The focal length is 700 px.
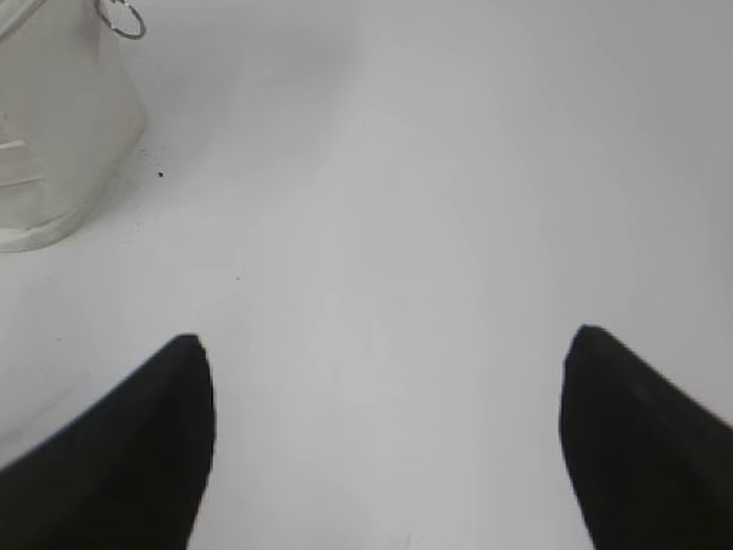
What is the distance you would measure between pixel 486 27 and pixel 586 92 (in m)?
0.086

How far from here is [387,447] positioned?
1.020ft

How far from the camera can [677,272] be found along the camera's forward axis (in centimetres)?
35.5

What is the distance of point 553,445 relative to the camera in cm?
30.8

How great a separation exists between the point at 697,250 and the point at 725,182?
54 millimetres

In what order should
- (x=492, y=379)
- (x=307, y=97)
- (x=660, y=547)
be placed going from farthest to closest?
(x=307, y=97)
(x=492, y=379)
(x=660, y=547)

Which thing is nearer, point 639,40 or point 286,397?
point 286,397

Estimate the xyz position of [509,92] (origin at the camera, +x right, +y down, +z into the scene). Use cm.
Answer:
(9.0, -11.5, 43.3)

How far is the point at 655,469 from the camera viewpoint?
8.6cm

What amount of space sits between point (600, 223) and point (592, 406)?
0.943 ft

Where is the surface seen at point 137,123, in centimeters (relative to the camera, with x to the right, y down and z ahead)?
(-13.8, -9.2, 42.8)

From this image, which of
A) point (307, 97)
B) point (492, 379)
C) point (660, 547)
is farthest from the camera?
point (307, 97)

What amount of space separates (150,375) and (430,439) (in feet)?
0.736

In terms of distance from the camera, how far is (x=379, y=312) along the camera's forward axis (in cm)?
34.9

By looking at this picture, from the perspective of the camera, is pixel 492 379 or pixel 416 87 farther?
pixel 416 87

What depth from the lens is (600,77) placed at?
17.24 inches

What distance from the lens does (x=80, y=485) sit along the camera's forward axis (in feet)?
0.258

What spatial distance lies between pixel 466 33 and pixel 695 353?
0.258 metres

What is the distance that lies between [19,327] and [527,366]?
0.824 ft

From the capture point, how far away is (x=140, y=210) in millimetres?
394

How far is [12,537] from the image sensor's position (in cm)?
6.9

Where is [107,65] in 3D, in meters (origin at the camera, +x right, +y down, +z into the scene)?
(-0.140, -0.114, 0.386)
